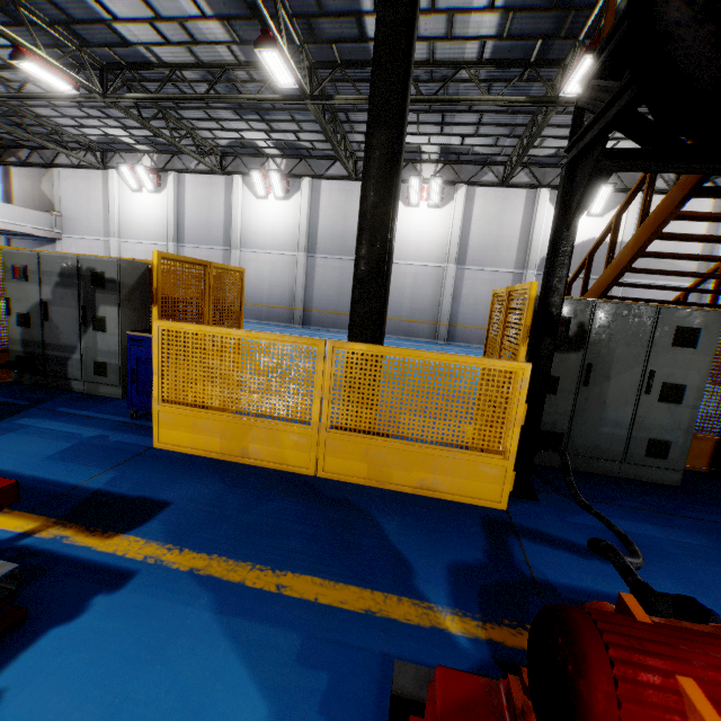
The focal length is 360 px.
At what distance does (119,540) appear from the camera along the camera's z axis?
8.87ft

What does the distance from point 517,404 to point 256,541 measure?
103 inches

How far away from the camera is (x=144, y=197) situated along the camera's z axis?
21219 millimetres

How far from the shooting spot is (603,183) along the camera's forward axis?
3.52 meters

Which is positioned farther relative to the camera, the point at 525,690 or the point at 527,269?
the point at 527,269

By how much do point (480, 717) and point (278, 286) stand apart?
2085 cm

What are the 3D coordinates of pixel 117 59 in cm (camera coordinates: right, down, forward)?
(-820, -1018, 1218)

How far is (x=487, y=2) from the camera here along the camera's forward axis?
863 centimetres

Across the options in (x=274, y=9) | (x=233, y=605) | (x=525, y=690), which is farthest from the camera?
(x=274, y=9)

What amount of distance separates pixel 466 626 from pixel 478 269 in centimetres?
1836

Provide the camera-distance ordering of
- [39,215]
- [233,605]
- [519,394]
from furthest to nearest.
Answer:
[39,215], [519,394], [233,605]

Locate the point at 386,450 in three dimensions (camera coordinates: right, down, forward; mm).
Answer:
(277, 936, 3770)

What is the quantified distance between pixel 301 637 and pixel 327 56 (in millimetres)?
14261

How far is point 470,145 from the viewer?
16.1 metres

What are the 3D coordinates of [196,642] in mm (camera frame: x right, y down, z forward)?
(-904, 1556, 1988)

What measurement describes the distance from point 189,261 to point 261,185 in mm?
17260

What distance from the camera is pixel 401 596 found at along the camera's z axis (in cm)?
243

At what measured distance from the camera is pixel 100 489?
3.31 meters

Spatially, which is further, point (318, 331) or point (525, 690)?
point (318, 331)

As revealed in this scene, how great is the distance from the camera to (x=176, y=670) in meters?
1.83

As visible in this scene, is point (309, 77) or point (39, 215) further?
point (39, 215)

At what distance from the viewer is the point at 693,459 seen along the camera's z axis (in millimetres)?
5102

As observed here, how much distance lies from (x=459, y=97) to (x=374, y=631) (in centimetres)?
1323
